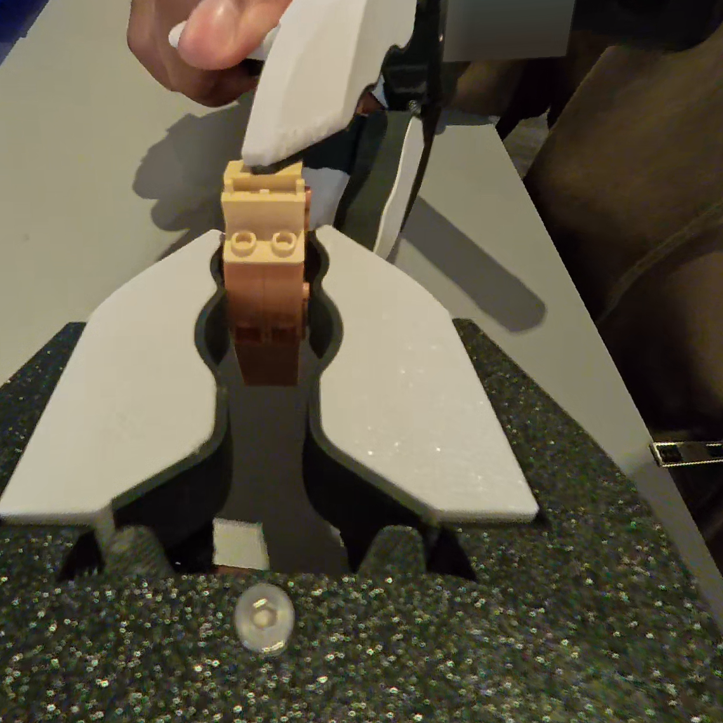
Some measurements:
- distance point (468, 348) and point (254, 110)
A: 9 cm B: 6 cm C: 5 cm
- B: 6 cm
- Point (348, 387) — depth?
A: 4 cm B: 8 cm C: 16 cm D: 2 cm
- B: 8 cm
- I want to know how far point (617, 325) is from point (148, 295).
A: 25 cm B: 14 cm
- A: 25 cm
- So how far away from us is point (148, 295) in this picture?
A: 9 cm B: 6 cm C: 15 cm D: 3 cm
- A: 9 cm
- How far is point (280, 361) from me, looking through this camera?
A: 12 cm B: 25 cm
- A: 12 cm
